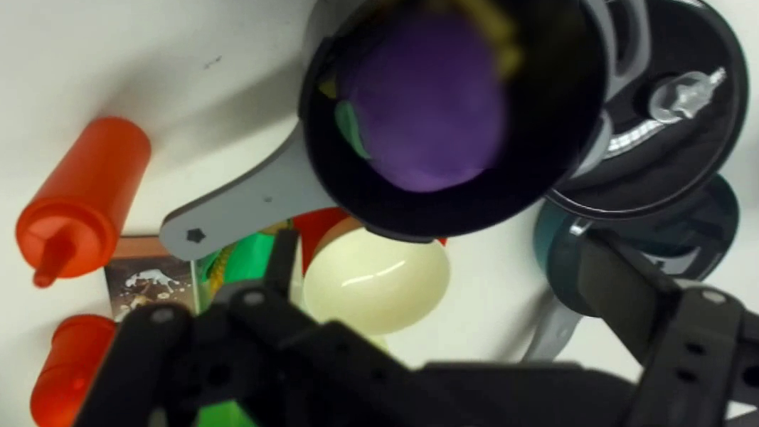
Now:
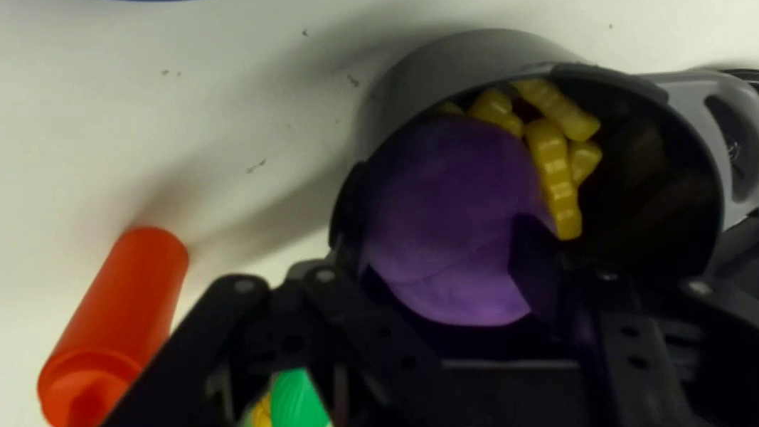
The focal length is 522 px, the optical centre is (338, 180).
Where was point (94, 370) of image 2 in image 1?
[65, 217]
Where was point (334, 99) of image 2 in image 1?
[284, 1]
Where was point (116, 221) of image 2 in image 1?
[84, 111]
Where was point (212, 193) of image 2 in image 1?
[173, 87]
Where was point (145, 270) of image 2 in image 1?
[111, 150]
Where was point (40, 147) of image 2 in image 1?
[11, 37]
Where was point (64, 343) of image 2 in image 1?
[38, 197]
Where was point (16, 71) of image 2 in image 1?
out of view
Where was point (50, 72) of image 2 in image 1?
out of view
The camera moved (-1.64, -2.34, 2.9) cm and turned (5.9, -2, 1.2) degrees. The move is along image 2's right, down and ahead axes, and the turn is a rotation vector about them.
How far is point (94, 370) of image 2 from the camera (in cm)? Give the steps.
In image 1: (65, 217)
Lens distortion: small
Without the rotation = (65, 217) rotated by (-5.9, 2, -1.2) degrees = (86, 276)
Disparity in y = 276 - 370 = -94 px
Pixels from centre = 276 - 180 = 96 px
Depth = (focal length * move down - pixels from centre * move ahead) / disparity = (522 * (-2.34) - 96 * 2.9) / (-94) = (-1221.48 - 278.4) / (-94) = -1499.88 / (-94) = 16.0 cm
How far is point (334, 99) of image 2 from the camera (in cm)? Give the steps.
In image 1: (284, 1)
Lens distortion: small
Without the rotation = (284, 1) rotated by (-5.9, 2, -1.2) degrees = (301, 61)
Disparity in y = 61 - 99 = -38 px
Pixels from centre = 61 - 180 = -119 px
Depth = (focal length * move down - pixels from centre * move ahead) / disparity = (522 * (-2.34) - (-119) * 2.9) / (-38) = (-1221.48 - (-345.1)) / (-38) = -876.38 / (-38) = 23.1 cm
